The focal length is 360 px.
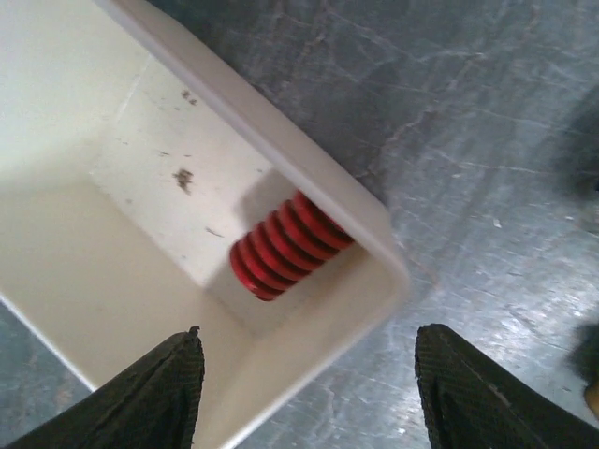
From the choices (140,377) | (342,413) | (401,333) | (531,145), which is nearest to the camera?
(140,377)

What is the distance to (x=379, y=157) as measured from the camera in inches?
5.74

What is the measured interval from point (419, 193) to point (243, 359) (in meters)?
0.11

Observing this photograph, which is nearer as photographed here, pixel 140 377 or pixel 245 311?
pixel 140 377

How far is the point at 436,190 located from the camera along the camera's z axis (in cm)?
14.2

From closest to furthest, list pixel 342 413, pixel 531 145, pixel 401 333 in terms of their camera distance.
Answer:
pixel 531 145, pixel 401 333, pixel 342 413

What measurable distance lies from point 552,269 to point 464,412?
0.309 ft

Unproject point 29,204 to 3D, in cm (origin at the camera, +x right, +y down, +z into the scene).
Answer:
(-11.0, -0.8, 14.8)

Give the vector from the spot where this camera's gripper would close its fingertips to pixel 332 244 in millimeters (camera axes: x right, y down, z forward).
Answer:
(12, -25, 35)

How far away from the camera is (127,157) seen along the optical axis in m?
0.18

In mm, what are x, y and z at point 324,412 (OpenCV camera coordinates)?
(14, 97, 186)

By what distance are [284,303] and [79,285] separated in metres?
0.09

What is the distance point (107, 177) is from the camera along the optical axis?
0.597 ft

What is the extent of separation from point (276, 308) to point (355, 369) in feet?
0.16

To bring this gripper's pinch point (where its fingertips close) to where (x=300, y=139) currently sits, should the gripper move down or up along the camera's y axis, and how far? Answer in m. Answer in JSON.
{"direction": "up", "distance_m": 0.063}

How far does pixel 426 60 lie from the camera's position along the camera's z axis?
0.13 meters

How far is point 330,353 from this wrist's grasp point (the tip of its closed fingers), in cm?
0.9

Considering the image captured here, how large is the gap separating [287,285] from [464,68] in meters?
0.10

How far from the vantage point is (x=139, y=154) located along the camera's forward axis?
174 millimetres

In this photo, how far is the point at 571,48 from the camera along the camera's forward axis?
0.12 metres

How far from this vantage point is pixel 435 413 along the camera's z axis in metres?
0.09

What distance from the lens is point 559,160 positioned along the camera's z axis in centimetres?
12.8

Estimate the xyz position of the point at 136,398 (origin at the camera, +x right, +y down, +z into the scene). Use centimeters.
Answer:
(-3.1, 3.4, 6.9)

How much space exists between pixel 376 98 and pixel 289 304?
3.84 inches

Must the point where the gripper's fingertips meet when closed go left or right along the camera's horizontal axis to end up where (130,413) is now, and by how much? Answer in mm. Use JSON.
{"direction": "left", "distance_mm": 32}

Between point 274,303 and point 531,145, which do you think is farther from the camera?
point 274,303

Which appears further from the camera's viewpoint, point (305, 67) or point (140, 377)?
point (305, 67)
